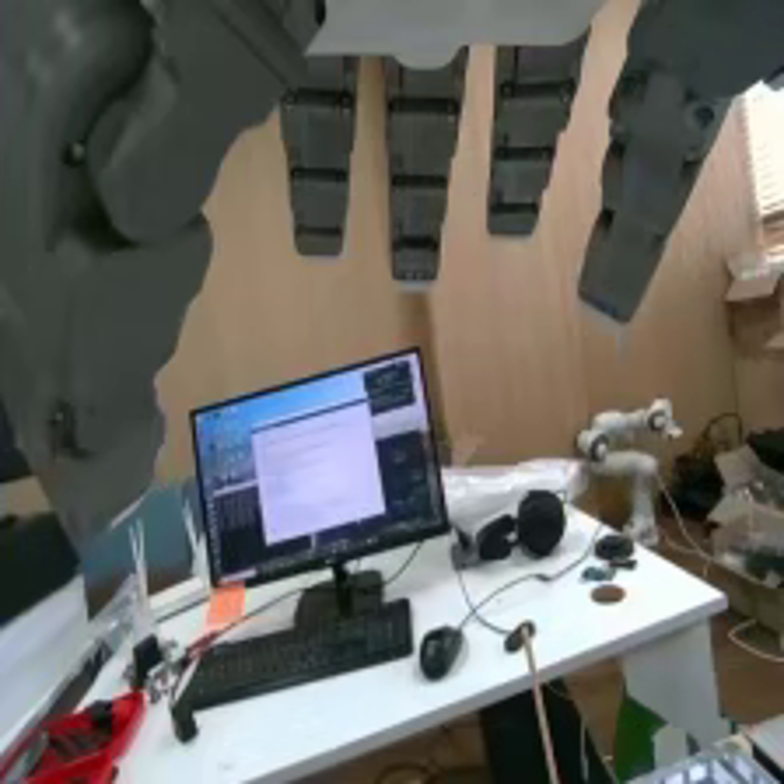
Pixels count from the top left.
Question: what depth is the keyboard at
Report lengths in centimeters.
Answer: 89.6 centimeters

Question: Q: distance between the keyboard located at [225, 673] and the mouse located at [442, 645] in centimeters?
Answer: 42.1 centimeters

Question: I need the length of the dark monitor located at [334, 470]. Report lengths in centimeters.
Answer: 52.2 centimeters

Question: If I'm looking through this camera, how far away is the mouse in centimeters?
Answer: 78.6 centimeters

